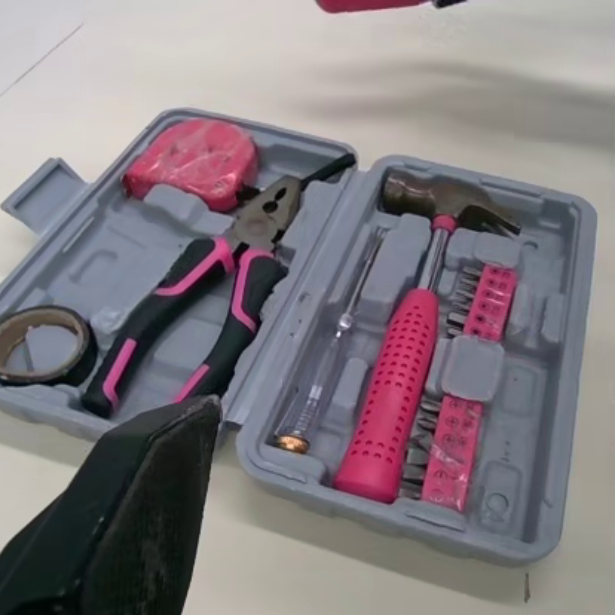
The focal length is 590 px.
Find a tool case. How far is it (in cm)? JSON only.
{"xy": [109, 244], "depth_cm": 28.1}
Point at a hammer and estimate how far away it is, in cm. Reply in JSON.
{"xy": [369, 474], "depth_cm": 20.6}
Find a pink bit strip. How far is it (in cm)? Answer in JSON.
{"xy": [220, 253], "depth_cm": 26.5}
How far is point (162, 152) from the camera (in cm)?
30.6
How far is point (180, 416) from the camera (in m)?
0.084
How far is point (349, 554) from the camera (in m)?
0.208
